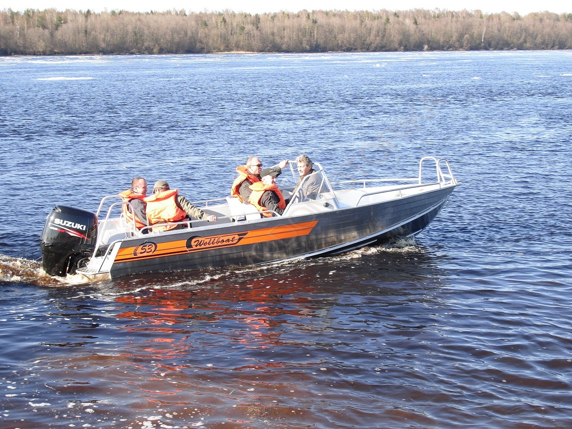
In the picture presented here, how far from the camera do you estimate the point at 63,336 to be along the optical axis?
28.6 feet

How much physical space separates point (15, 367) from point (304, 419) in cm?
372

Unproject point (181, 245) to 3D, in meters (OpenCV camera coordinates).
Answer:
(-1.78, 0.53, 10.81)

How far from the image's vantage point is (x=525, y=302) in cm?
979

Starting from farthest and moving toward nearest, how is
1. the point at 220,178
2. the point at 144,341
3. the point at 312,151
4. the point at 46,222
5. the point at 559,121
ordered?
the point at 559,121 > the point at 312,151 > the point at 220,178 > the point at 46,222 > the point at 144,341

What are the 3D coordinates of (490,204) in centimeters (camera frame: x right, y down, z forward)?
(506, -25, 1564)

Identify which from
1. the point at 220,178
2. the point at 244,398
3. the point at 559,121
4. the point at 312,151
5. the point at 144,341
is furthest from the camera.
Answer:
the point at 559,121

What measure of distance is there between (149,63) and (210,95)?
39.6 meters

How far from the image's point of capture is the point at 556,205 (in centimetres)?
1525

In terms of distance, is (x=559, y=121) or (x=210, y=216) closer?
(x=210, y=216)

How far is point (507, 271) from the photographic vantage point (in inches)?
440

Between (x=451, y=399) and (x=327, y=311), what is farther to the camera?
(x=327, y=311)

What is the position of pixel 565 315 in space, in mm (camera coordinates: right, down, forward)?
(4098, 1486, 9245)

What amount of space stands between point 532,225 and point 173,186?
9.73 metres

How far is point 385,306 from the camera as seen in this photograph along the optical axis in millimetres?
9831

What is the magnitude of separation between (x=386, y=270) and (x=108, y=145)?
1680 cm

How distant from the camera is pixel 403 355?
8.14 metres

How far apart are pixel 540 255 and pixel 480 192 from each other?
520 centimetres

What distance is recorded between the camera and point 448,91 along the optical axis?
4236 centimetres

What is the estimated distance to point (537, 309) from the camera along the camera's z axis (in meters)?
9.50

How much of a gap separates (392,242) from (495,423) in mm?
6322

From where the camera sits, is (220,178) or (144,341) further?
(220,178)

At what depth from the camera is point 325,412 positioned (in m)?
6.80
